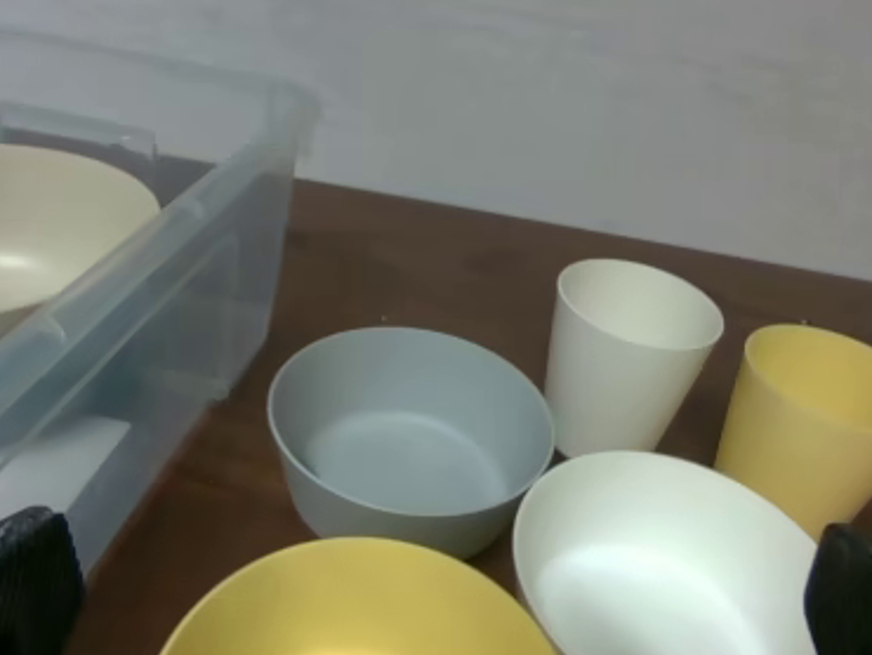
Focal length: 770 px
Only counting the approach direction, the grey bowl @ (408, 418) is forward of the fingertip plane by 25.0 cm.
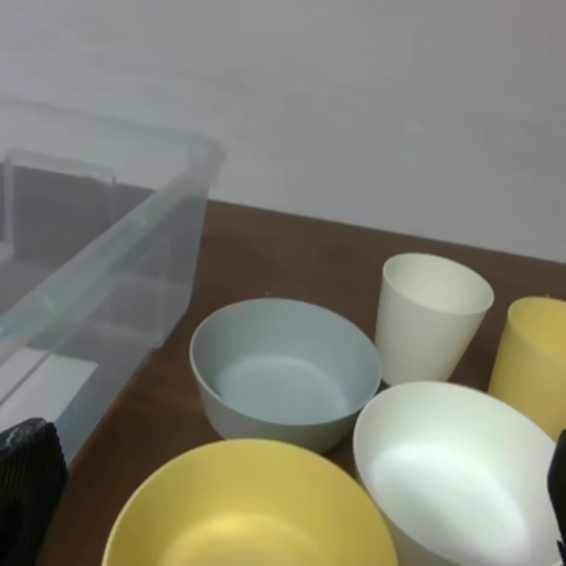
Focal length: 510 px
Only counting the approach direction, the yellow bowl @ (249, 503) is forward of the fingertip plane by 11.9 cm.
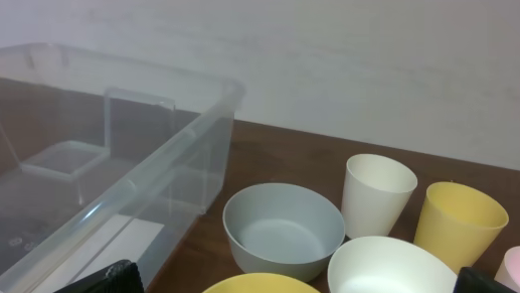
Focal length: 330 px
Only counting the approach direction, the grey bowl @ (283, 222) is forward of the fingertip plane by 25.0 cm.
